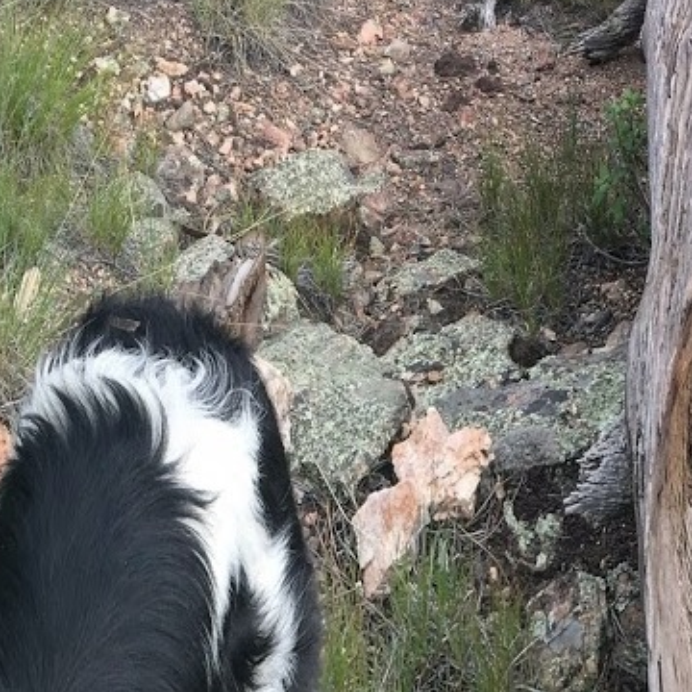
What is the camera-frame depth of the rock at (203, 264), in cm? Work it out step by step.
Opposite edges: (174, 288), (233, 244)
Actual size across the line of sight: about 22.2 cm
Apparent size = sqrt((233 - 174)^2 + (288 - 244)^2) = 74 px
Focal length: about 1520 px
Depth = focal length * actual size / apparent size = 1520 * 22.2 / 74 = 456.0 cm
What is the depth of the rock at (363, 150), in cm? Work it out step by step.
Opposite edges: (360, 127), (360, 171)
Actual size across the line of sight: about 15.3 cm
Apparent size = 171 - 127 = 44 px
Depth = focal length * actual size / apparent size = 1520 * 15.3 / 44 = 528.5 cm
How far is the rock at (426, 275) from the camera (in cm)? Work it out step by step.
Opposite edges: (387, 293), (477, 261)
Actual size across the line of sight: about 30.0 cm
Apparent size = sqrt((477 - 387)^2 + (293 - 261)^2) = 96 px
Depth = focal length * actual size / apparent size = 1520 * 30.0 / 96 = 475.0 cm
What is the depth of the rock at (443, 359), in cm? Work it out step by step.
Opposite edges: (381, 362), (516, 330)
Actual size across the line of sight: about 40.0 cm
Apparent size = sqrt((516 - 381)^2 + (362 - 330)^2) = 139 px
Depth = focal length * actual size / apparent size = 1520 * 40.0 / 139 = 437.4 cm
